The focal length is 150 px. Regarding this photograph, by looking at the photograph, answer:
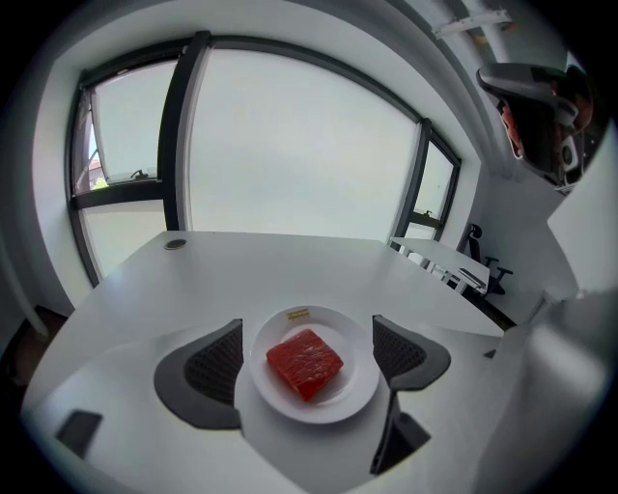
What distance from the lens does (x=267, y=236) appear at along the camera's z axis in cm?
48.6

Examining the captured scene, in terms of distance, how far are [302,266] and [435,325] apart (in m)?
0.33

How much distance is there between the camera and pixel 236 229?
81.3 cm

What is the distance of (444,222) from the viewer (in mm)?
1457

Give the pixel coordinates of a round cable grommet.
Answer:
(175,244)

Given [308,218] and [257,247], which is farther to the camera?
[308,218]

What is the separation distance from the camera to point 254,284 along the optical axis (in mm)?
271

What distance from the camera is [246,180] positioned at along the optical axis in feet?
2.36

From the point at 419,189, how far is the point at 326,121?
1.01m

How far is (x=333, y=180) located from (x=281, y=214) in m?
0.40

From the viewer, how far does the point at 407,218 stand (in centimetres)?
121.1

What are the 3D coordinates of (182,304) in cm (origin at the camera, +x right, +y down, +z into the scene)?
(-20.7, 9.1, 18.6)

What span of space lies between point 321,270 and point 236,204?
0.67 meters

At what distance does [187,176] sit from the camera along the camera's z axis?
0.58 metres

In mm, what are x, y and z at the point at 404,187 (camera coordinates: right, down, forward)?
(853, -553, 1130)

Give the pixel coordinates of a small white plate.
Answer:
[340, 405]

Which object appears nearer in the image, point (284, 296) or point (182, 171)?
point (284, 296)

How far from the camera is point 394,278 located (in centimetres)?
37.8

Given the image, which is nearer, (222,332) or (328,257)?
(222,332)
